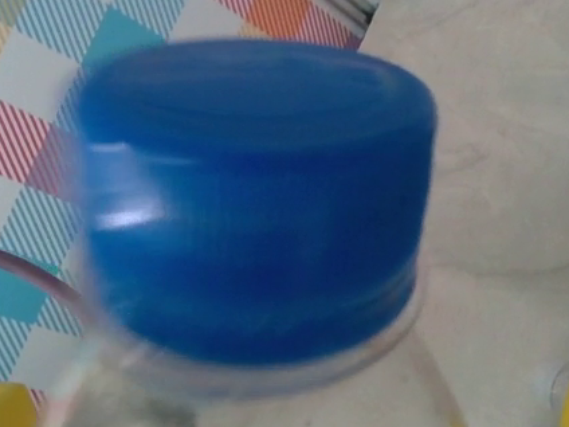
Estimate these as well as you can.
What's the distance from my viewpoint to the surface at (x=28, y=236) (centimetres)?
about 69 centimetres
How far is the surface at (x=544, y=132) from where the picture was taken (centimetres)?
about 48 centimetres
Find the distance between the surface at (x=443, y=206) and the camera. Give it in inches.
about 21 inches
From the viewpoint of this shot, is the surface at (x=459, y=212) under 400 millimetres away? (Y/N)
N
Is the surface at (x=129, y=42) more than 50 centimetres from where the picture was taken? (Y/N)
Y
